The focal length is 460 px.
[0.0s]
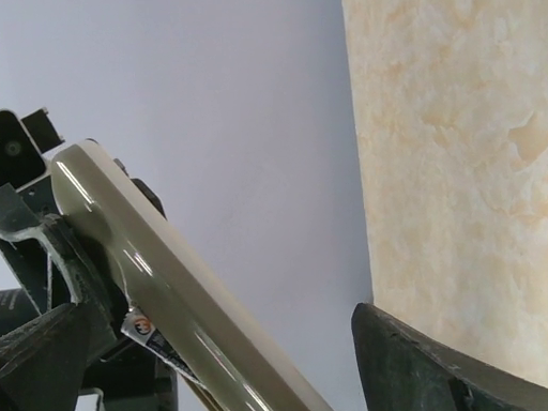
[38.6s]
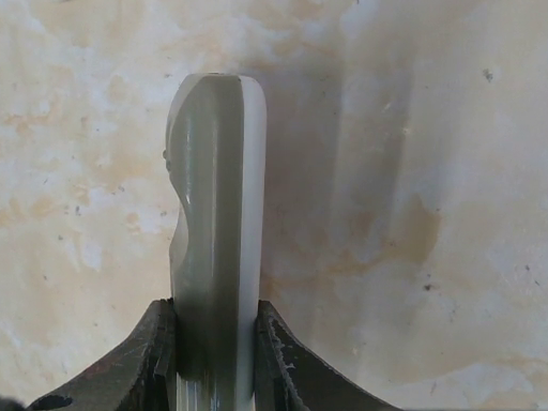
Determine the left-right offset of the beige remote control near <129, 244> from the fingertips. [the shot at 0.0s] left 25 millimeters
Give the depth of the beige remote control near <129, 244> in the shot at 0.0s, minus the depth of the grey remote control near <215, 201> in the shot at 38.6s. 21 millimeters
